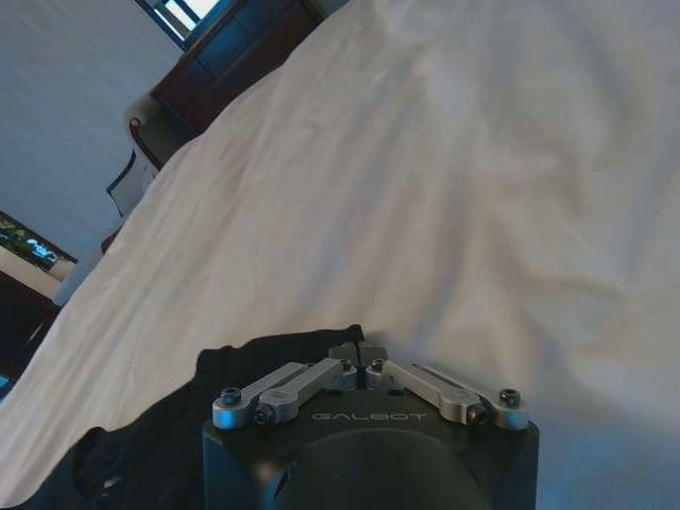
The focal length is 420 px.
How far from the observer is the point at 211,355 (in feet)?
1.005

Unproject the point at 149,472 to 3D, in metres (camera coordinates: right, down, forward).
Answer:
(-0.122, 0.140, 0.271)

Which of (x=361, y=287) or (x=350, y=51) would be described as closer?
(x=361, y=287)

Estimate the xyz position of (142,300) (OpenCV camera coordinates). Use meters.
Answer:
(-0.251, 0.054, 0.541)

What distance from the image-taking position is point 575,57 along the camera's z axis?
0.268m

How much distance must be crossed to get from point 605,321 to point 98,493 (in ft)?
1.086

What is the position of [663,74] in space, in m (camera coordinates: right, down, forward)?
(0.170, -0.096, 0.214)

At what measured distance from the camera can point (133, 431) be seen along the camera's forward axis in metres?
0.310

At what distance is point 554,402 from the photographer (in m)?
0.155

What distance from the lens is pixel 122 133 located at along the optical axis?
11.008 ft

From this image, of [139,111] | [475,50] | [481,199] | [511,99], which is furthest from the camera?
[139,111]

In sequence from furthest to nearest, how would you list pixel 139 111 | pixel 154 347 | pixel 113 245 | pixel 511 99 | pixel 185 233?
pixel 139 111 → pixel 113 245 → pixel 185 233 → pixel 154 347 → pixel 511 99

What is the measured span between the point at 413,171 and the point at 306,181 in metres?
0.139

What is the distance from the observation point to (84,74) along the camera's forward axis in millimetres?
3085

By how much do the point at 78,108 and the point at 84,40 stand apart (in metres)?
0.527

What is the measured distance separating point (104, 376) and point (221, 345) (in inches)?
8.72

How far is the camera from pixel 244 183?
0.599 meters

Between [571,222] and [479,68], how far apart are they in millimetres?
196

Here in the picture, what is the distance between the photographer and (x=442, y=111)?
342 mm

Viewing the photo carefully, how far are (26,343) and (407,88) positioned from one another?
16.445 feet

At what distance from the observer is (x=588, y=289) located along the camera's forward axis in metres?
0.170

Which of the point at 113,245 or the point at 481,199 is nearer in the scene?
the point at 481,199
